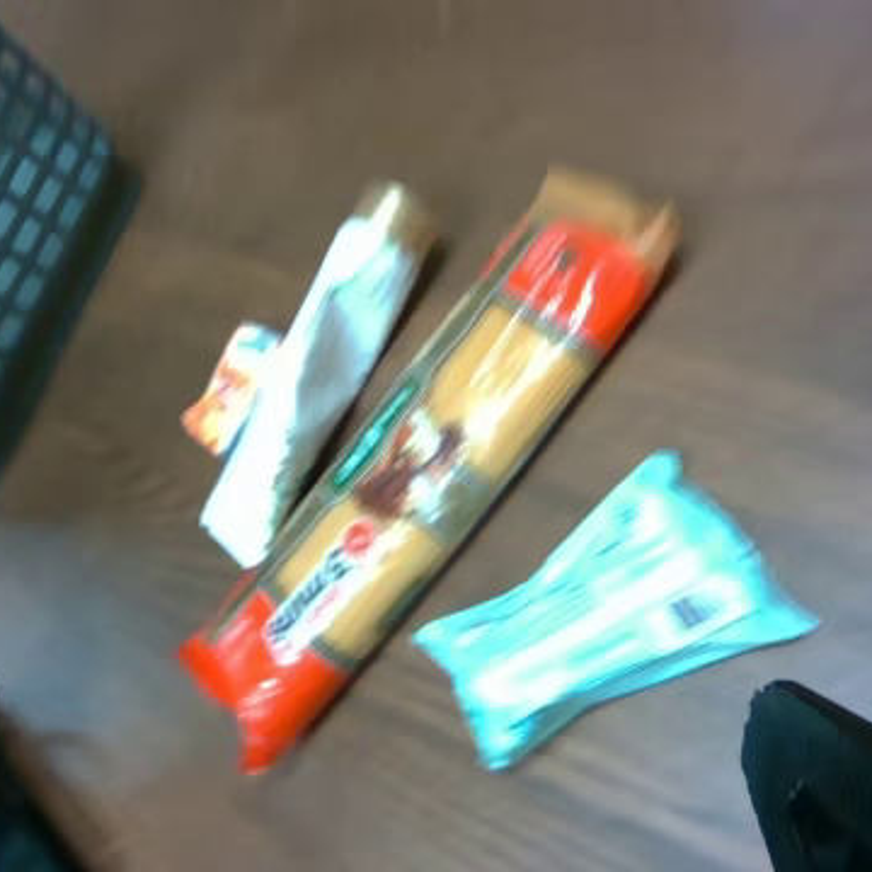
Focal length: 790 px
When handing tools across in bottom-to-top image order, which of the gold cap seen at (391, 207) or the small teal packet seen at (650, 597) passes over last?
the gold cap
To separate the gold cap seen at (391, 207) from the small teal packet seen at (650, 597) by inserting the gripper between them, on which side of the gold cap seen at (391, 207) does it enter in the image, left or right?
right
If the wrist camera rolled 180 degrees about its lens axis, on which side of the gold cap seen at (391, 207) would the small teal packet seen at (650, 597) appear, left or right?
left
